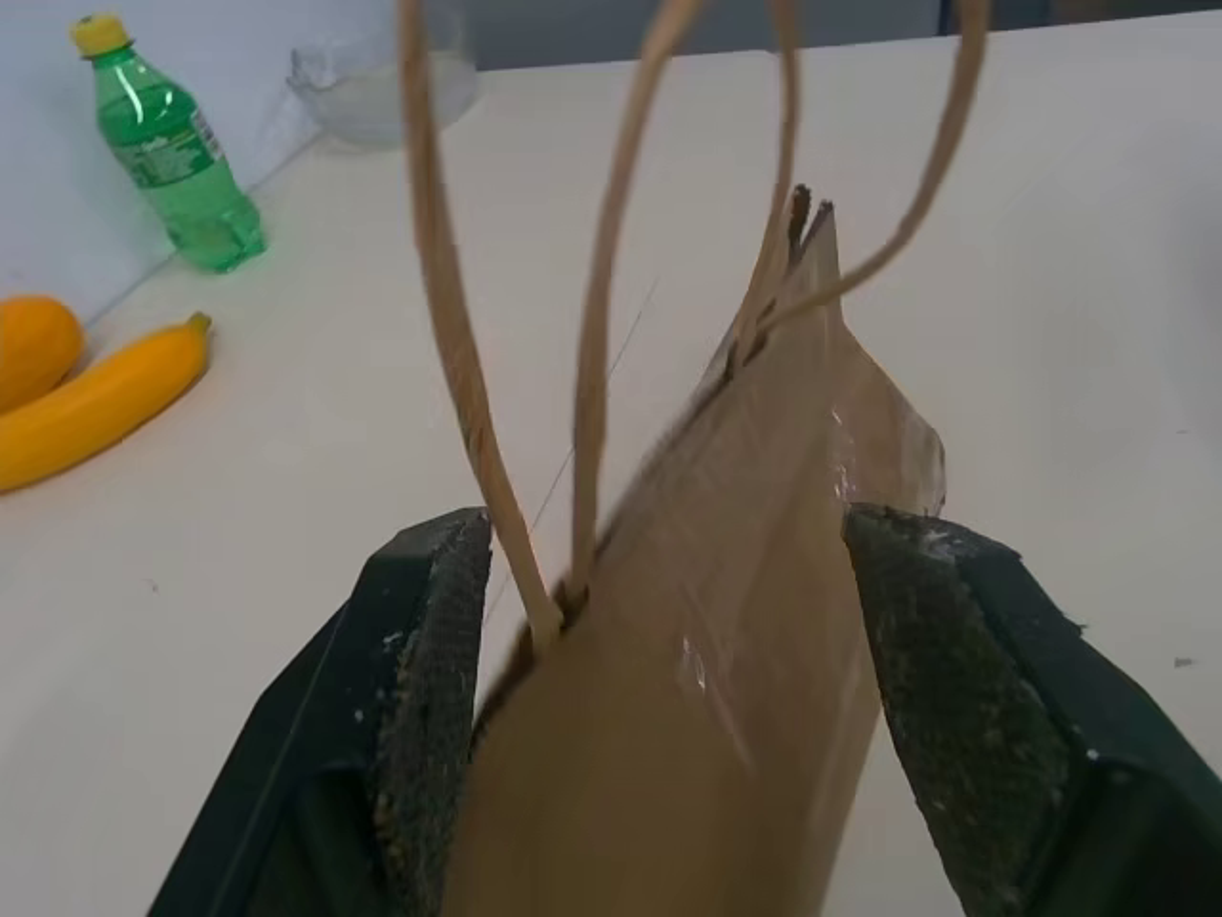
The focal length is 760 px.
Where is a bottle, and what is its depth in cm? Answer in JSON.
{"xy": [172, 161], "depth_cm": 48.2}
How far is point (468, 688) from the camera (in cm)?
8.4
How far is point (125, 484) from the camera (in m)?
0.392
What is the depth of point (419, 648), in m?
0.069
